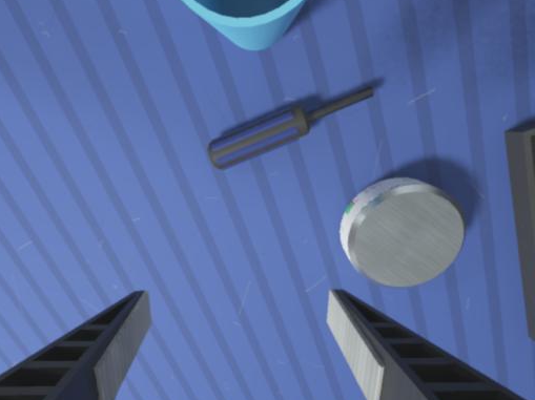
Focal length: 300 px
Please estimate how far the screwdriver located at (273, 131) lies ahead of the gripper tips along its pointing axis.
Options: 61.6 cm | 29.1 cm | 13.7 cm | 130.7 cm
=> 13.7 cm
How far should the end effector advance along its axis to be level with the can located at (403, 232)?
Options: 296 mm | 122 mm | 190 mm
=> 122 mm
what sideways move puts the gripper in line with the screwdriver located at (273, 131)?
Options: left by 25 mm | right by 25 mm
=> right by 25 mm
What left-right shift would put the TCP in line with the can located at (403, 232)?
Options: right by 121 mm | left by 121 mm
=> right by 121 mm
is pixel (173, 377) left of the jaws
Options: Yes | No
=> Yes
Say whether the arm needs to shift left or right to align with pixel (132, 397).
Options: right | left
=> left
